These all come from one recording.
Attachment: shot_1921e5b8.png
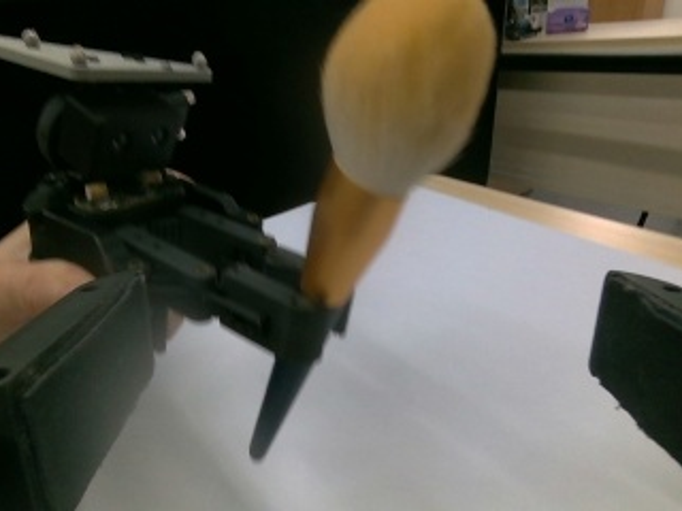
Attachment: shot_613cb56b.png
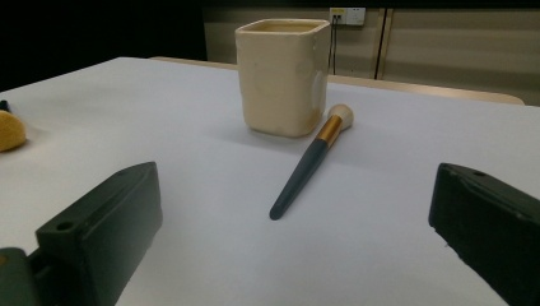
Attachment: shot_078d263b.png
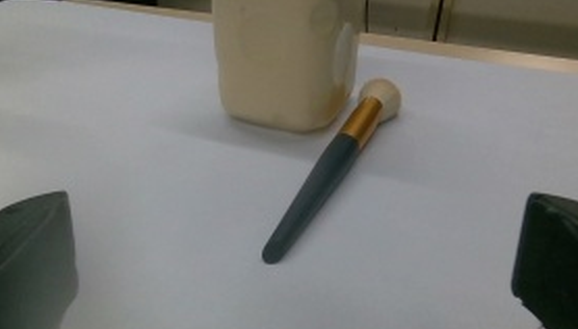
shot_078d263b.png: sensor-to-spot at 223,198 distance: 9.6 inches
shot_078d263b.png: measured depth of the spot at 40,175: 10.3 inches
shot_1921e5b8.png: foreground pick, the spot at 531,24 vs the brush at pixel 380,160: The brush at pixel 380,160
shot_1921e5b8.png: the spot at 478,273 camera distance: 16.7 inches
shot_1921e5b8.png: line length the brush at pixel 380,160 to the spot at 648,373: 2.9 inches
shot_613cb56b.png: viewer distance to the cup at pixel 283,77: 10.3 inches
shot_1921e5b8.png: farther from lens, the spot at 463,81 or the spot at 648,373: The spot at 463,81
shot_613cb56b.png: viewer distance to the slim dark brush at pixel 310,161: 9.7 inches
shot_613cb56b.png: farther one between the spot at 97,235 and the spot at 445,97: The spot at 445,97
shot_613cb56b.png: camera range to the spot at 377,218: 7.9 inches
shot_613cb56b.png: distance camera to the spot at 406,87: 18.5 inches
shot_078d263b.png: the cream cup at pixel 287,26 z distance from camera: 10.2 inches
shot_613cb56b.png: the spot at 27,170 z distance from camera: 11.0 inches
